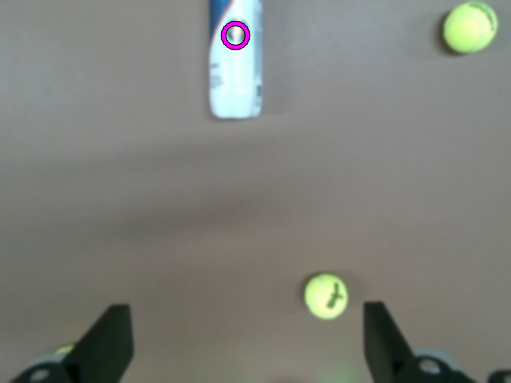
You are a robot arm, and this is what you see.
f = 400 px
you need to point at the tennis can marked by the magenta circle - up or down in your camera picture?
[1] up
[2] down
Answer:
1
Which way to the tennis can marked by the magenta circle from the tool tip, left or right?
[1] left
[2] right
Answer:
1
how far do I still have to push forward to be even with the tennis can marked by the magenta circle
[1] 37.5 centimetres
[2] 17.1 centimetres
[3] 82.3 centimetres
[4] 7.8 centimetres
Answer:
1
